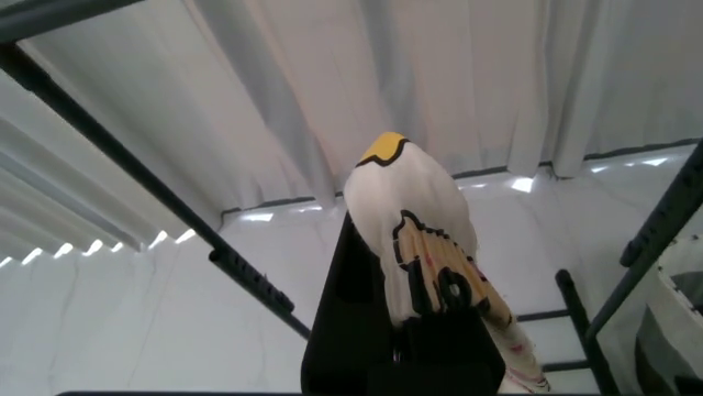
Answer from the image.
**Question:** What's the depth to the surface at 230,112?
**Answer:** 124.2 cm.

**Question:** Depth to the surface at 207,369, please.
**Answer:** 125.7 cm.

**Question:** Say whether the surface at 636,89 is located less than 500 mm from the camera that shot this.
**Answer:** No.

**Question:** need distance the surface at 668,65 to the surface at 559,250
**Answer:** 63.4 cm.

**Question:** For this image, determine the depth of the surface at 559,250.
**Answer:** 117.9 cm.

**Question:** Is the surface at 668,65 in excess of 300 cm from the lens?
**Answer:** No.

